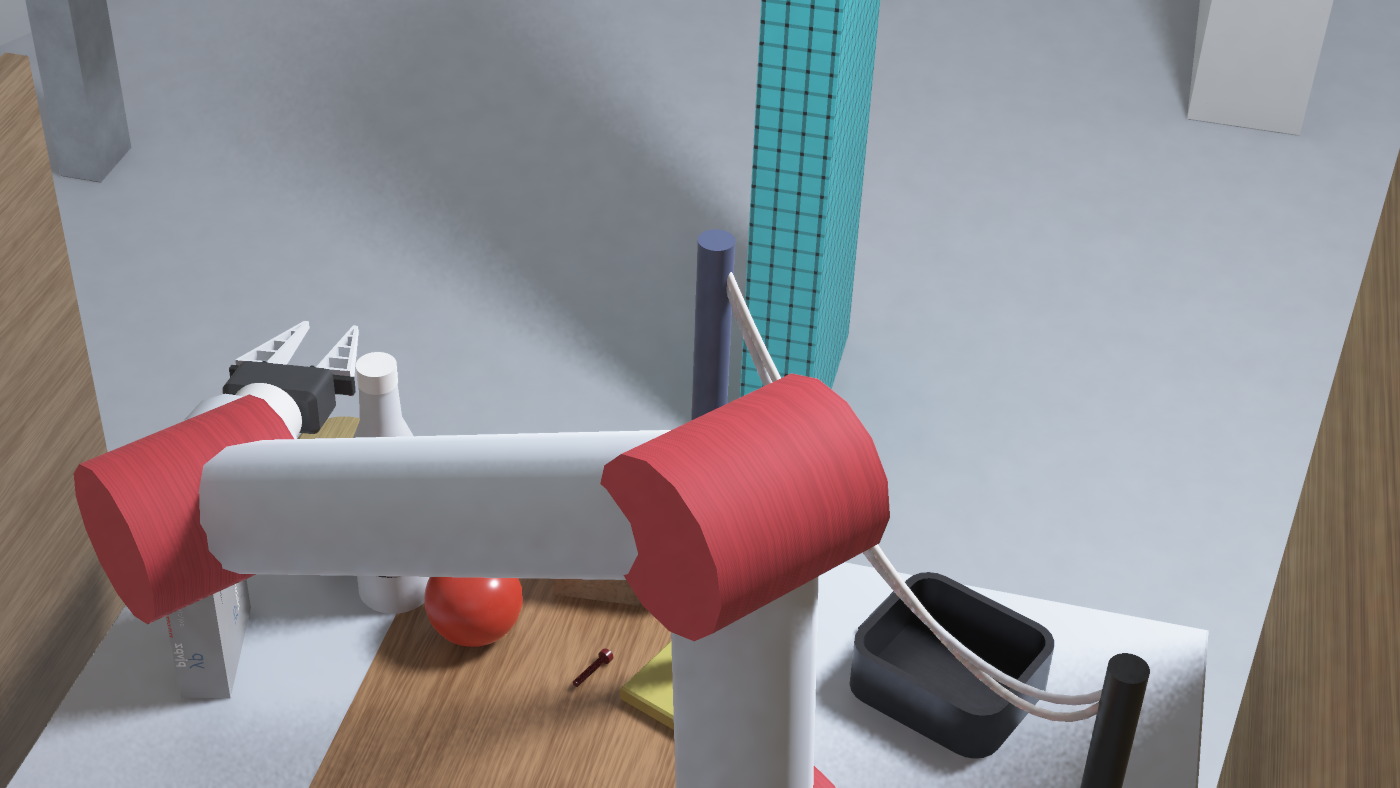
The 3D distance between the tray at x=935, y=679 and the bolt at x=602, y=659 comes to 0.3 metres.
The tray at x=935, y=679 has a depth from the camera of 1.6 metres.
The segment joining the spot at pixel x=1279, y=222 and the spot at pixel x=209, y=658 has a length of 2.5 metres.
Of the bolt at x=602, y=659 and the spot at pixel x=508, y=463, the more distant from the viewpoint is the bolt at x=602, y=659.
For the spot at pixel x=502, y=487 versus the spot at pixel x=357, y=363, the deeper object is the spot at pixel x=357, y=363.
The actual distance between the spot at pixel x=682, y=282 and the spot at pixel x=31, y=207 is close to 1.8 metres.
